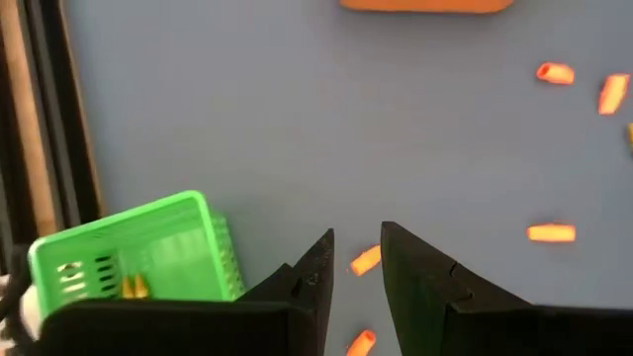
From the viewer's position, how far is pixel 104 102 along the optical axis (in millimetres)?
258

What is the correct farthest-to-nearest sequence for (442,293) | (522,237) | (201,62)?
(201,62)
(522,237)
(442,293)

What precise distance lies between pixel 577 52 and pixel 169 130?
31.0cm

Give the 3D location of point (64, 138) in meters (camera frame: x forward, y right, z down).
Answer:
(0.242, -0.194, -0.032)

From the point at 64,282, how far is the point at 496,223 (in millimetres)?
290

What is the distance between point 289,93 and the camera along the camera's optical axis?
24.5 centimetres

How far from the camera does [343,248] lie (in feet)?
0.764

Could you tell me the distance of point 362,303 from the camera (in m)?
0.229

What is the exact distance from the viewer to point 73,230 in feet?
0.619

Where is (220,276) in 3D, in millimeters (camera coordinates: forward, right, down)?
(183, -57, 55)

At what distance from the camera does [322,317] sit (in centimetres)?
7.0

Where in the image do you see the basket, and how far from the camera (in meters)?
[148,251], 0.242 meters

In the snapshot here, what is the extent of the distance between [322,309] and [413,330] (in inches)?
0.92

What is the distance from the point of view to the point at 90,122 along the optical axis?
0.258 meters

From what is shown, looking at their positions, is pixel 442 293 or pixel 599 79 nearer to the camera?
pixel 442 293

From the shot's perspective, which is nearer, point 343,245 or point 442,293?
point 442,293

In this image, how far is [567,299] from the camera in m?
0.218

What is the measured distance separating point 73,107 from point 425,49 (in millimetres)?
281
